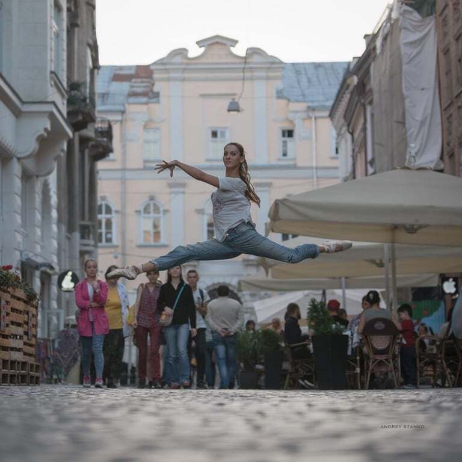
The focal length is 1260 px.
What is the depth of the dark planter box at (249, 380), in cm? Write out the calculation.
Opposite edges: (238, 379), (258, 379)
Physical size ≈ 31.2 cm
Size in the image = 258 − 238 = 20 px
Distance = focal length × physical size ÷ size in the image = 1260 × 31.2 ÷ 20 = 1965.6 cm
